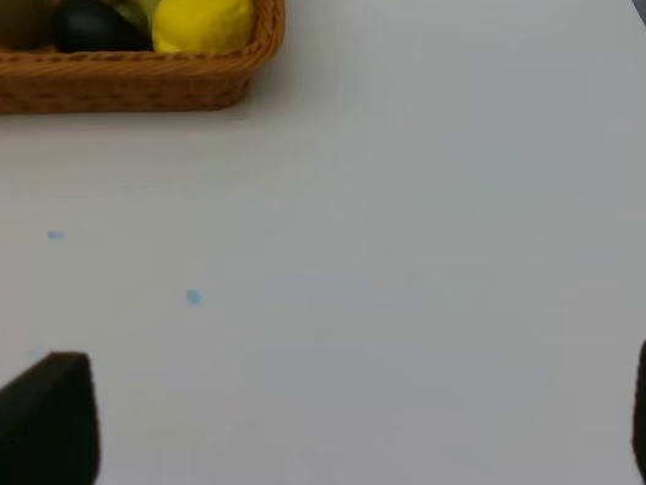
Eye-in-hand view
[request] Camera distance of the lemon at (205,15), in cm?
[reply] About 50.7 centimeters.
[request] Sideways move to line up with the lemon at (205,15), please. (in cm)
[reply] 9.7 centimeters to the left, approximately.
